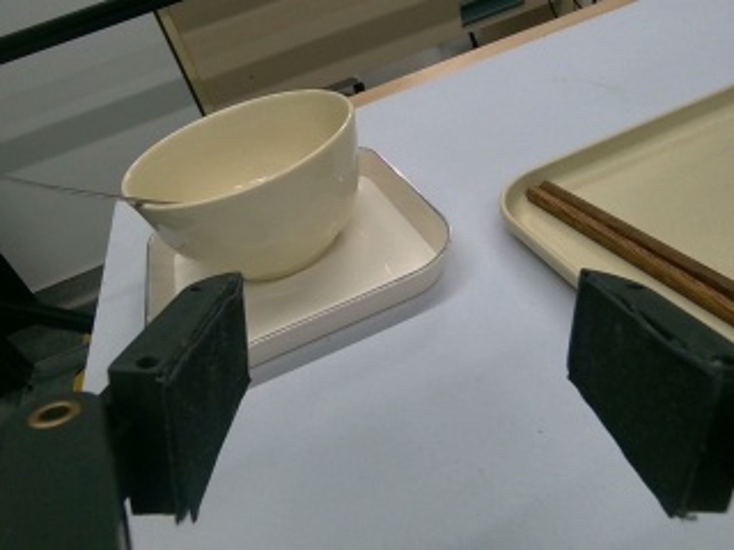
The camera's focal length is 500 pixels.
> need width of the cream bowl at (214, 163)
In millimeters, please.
Maybe 97 millimeters.
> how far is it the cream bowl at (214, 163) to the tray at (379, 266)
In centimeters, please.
Estimated: 12.3 centimeters.
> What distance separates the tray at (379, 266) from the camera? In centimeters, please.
It's 25.1 centimeters away.
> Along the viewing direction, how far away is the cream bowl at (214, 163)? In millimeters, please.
The depth is 296 millimeters.
